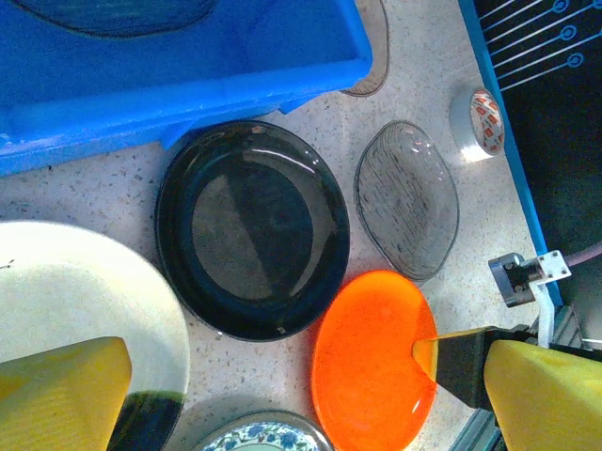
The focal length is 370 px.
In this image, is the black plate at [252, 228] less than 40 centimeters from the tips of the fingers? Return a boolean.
True
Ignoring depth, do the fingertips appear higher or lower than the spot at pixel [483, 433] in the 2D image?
Higher.
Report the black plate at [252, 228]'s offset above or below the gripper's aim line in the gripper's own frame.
Down: 4.7 centimeters.
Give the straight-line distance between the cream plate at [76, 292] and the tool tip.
Approximately 15.6 centimeters.
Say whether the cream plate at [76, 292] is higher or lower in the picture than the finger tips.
Higher.
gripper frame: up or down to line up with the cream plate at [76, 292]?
Down.
